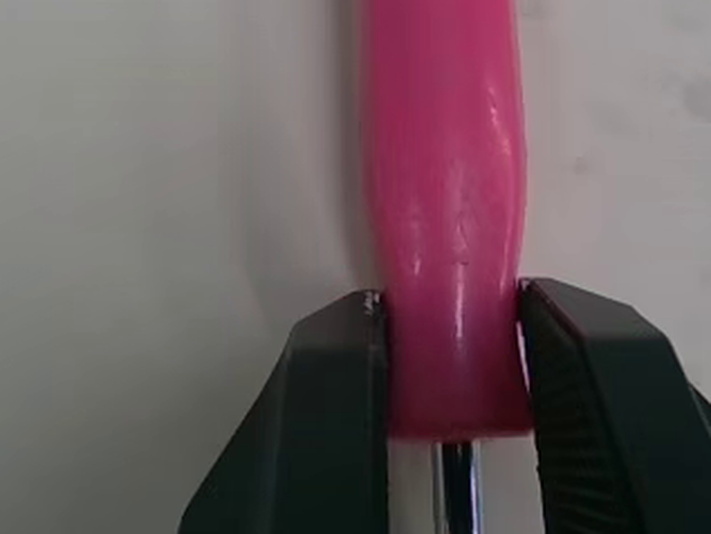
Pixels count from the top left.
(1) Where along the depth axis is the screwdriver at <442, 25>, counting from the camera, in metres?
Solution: 0.099 metres
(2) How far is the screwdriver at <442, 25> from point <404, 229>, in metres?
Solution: 0.024 metres
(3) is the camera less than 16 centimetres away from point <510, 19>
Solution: yes
